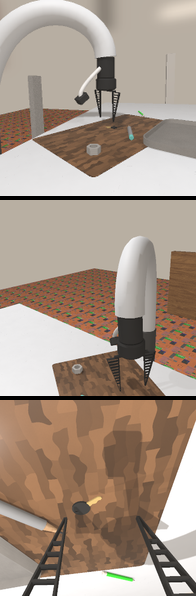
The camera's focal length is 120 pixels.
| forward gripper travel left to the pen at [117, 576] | 3.9 centimetres |
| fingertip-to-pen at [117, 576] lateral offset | 6.4 centimetres right |
